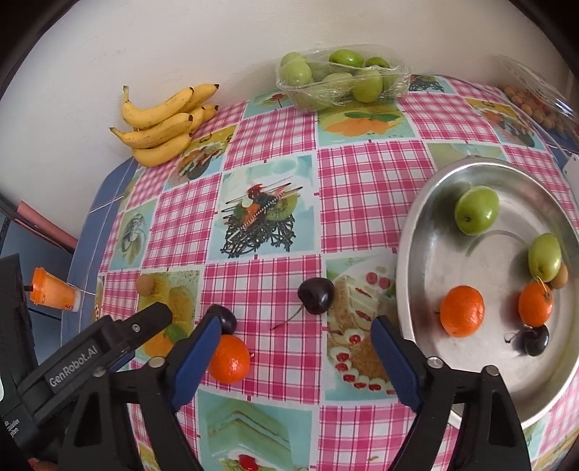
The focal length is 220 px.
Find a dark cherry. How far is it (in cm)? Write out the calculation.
Location: (228, 321)
Edges: (212, 304), (234, 332)
Span in pixels = sqrt((234 - 212)**2 + (332 - 304)**2) = 36 px
True span ~ 3.0 cm
Distance from the camera = focal length * true span / span in pixels = 220 * 3.0 / 36 = 18.3 cm
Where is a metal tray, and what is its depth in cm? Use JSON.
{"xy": [437, 257], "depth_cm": 15.5}
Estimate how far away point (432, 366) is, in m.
0.063
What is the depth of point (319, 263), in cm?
18.6
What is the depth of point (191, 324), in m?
0.205
